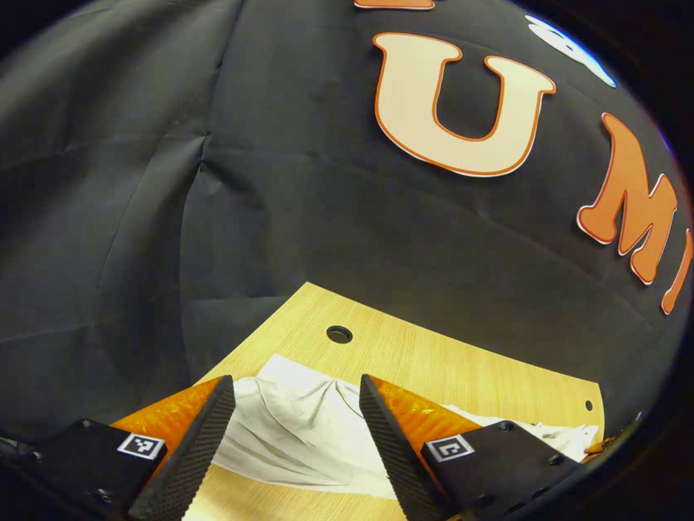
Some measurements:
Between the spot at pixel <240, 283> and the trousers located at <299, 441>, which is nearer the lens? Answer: Should be the trousers located at <299, 441>.
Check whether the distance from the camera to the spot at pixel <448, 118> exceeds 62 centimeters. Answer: no
